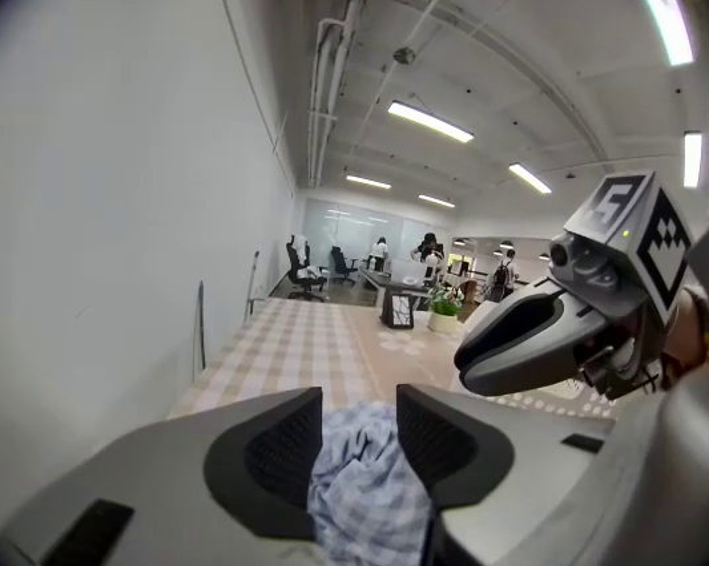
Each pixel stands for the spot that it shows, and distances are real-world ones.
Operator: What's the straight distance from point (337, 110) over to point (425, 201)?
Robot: ~353cm.
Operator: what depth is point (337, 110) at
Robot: ~319cm.
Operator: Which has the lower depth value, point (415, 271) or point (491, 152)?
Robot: Point (415, 271).
